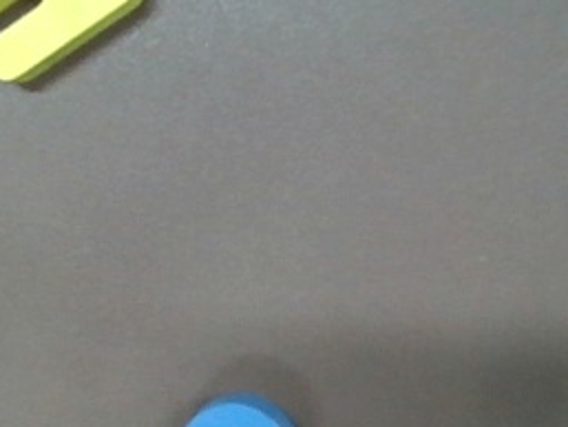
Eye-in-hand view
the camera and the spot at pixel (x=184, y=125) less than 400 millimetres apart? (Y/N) Y.
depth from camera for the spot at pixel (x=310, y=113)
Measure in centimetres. Its depth is about 16.9 centimetres.
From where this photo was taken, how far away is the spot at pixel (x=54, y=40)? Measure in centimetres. The depth is 16.6 centimetres.
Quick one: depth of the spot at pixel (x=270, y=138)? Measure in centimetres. The spot at pixel (x=270, y=138) sits about 17.0 centimetres away.
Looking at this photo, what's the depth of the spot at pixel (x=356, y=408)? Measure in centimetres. It's 17.1 centimetres away.
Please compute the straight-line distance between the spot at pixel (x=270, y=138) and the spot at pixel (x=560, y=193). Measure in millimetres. They're about 56 millimetres apart.
